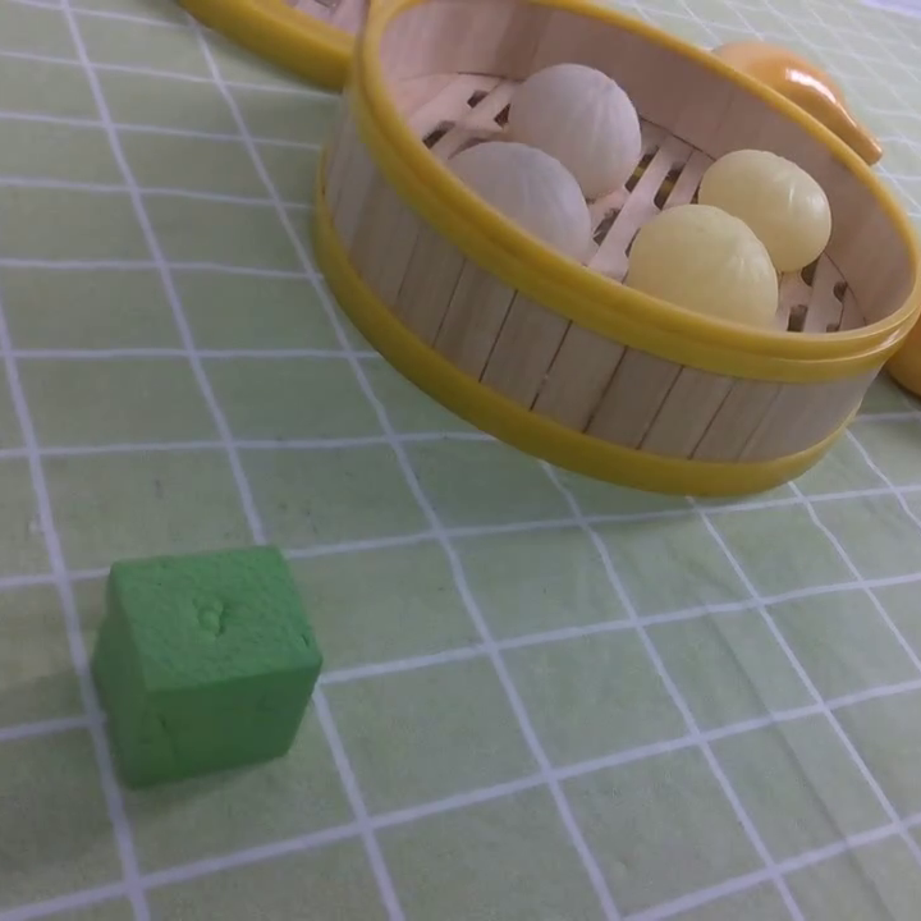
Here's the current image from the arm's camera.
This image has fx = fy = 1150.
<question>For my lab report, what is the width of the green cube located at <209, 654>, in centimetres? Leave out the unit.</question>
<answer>4.7</answer>
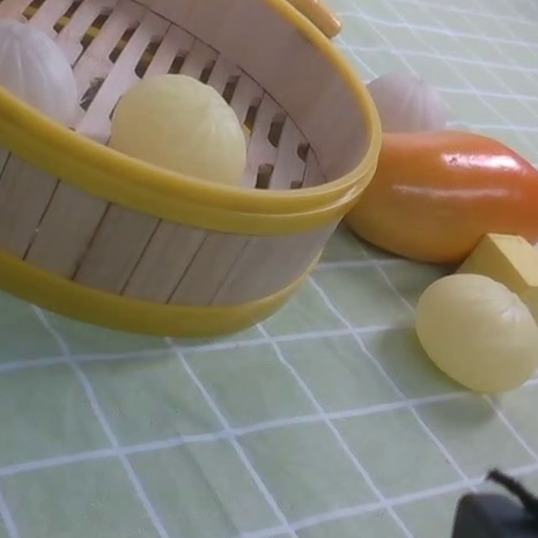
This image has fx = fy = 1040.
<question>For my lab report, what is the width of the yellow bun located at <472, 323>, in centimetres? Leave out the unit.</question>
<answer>5.3</answer>
